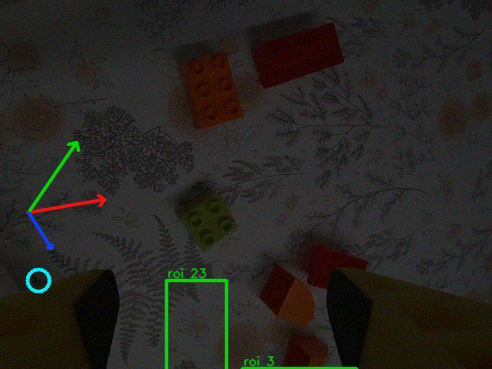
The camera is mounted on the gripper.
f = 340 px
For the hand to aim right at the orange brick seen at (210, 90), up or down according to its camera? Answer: up
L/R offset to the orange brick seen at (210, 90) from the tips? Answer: left: 0.6 cm
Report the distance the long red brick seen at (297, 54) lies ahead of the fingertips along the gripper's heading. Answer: 18.8 cm
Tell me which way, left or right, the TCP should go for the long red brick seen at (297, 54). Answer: right
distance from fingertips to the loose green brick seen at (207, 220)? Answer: 14.5 cm
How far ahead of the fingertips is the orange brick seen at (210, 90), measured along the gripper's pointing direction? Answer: 15.8 cm
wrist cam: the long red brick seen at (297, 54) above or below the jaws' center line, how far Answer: up: 3.4 cm
